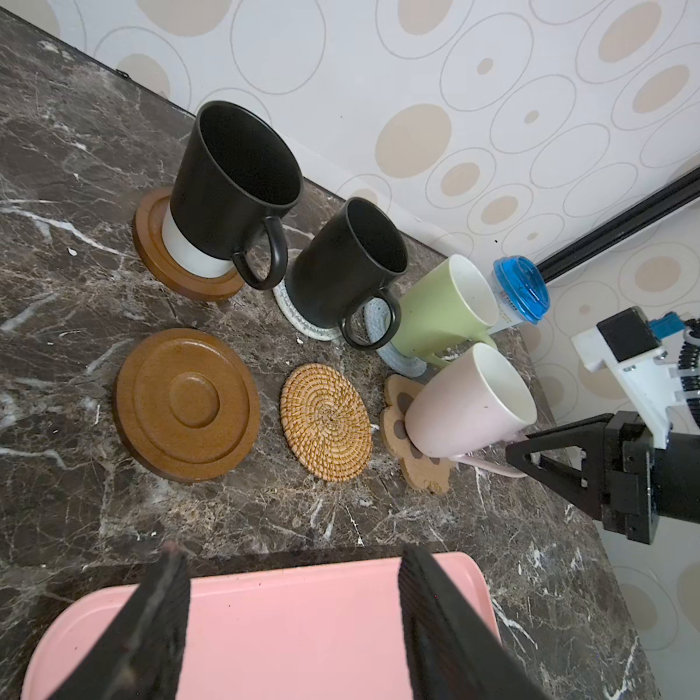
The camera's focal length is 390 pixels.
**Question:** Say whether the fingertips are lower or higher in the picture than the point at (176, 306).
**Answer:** Lower

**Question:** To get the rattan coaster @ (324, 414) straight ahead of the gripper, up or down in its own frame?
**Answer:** Down

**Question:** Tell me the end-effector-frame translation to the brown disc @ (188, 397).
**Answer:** 7.5 centimetres left, 7.2 centimetres down, 18.5 centimetres forward

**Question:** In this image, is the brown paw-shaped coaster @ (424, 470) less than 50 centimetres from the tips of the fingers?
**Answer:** Yep

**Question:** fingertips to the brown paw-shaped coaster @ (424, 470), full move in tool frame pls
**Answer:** 14.2 centimetres right, 20.4 centimetres down, 25.4 centimetres forward

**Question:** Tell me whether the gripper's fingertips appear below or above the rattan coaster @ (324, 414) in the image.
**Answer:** Below

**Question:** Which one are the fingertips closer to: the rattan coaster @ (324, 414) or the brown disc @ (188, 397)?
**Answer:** brown disc

